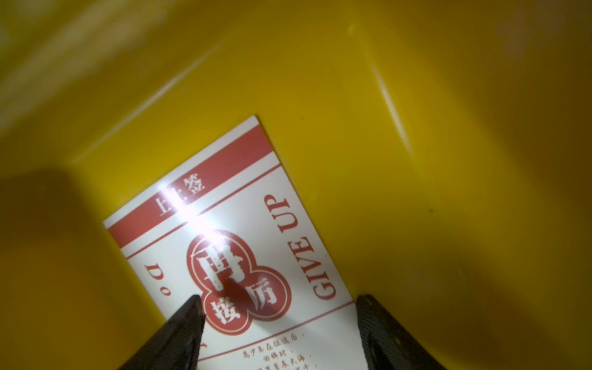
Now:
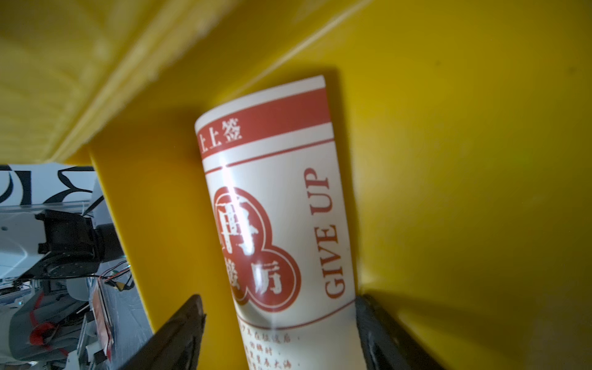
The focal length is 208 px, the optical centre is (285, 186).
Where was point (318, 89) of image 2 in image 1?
moved
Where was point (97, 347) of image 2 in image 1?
out of view
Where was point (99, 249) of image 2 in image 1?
out of view
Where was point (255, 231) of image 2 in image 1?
moved
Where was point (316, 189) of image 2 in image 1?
moved
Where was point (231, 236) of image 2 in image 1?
moved
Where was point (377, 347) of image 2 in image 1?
on the gripper
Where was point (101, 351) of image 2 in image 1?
out of view
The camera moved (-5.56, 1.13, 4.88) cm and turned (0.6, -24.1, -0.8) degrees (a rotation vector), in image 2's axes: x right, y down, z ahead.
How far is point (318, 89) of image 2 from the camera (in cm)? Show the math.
In image 1: it moved, so can't triangulate
Estimated depth ≈ 7.7 cm
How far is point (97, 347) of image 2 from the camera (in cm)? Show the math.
In image 1: out of view, so can't triangulate
Estimated depth ≈ 63.9 cm
